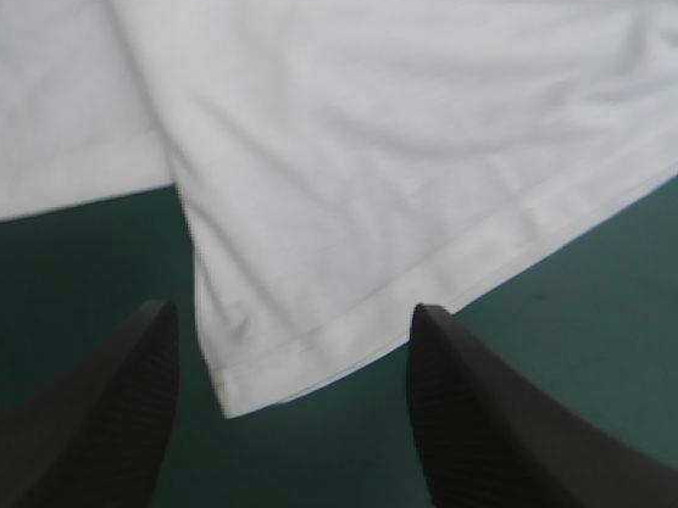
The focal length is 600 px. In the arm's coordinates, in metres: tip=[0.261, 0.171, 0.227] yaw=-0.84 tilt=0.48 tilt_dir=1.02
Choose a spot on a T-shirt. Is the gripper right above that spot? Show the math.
T-shirt: pixel (387, 106)
Where the gripper would land: (335, 292)
Offset right in the picture ≈ 0.022 m
Offset up in the picture ≈ 0.084 m
Picture right, in the arm's axes = (cos(yaw), sin(yaw)) = (cos(-0.84), sin(-0.84)) = (0.667, -0.745)
Picture up, in the arm's axes = (-sin(yaw), cos(yaw)) = (0.745, 0.667)
Move = offset right * picture right + offset up * picture up = 0.022 * (0.667, -0.745) + 0.084 * (0.745, 0.667) = (0.077, 0.040) m
Target = tip + move = (0.261, 0.171) + (0.077, 0.040) = (0.338, 0.211) m
Distance to move = sqrt(0.077^2 + 0.040^2) = 0.087 m
Lined up (within 0.02 m)? 0.087 >= 0.02, so no
